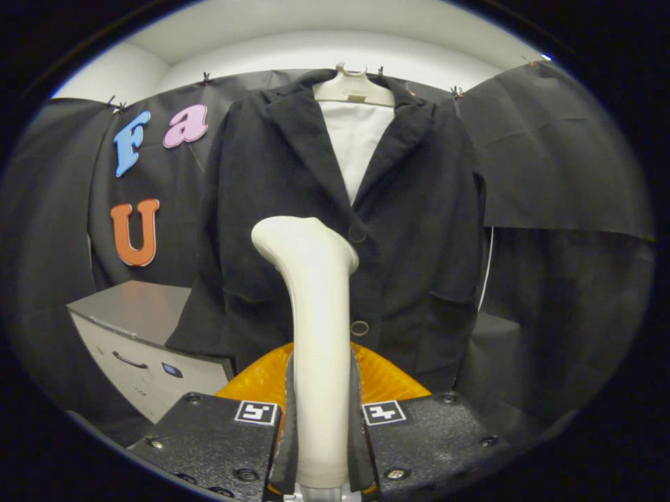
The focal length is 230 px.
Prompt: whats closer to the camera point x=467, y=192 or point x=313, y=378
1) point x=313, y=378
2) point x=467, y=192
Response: 1) point x=313, y=378

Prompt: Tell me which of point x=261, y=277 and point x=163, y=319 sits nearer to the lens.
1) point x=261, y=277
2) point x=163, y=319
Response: 1) point x=261, y=277

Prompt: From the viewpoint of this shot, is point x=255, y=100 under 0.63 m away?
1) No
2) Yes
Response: 2) Yes

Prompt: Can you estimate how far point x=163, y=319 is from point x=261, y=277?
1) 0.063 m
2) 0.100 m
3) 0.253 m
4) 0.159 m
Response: 3) 0.253 m

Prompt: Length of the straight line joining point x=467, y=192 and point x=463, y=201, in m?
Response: 0.020 m.

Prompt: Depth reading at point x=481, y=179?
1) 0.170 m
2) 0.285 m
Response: 2) 0.285 m

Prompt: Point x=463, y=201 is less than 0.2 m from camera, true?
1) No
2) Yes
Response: 1) No

